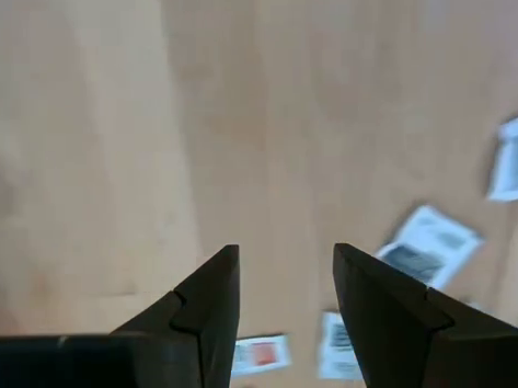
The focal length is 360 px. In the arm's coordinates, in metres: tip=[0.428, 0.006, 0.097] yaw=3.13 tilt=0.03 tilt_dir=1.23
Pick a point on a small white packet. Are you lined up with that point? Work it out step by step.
Small white packet: pixel (435, 244)
Going straight down, the gripper lands at: (271, 165)
Gap right in the picture ≈ 0.101 m
Gap up in the picture ≈ -0.050 m
Picture right, in the arm's axes = (cos(yaw), sin(yaw)) = (cos(3.13), sin(3.13)) = (-1.000, 0.012)
Picture up, in the arm's axes = (-sin(yaw), cos(yaw)) = (-0.012, -1.000)
Move = gap right * picture right + gap up * picture up = 0.101 * (-1.000, 0.012) + (-0.050) * (-0.012, -1.000) = (-0.100, 0.051) m
Goal = tip + move = (0.428, 0.006) + (-0.100, 0.051) = (0.328, 0.057) m
Length of the move = sqrt((-0.100)^2 + 0.051^2) = 0.112 m
Lined up (within 0.02 m)? 0.112 >= 0.02, so no
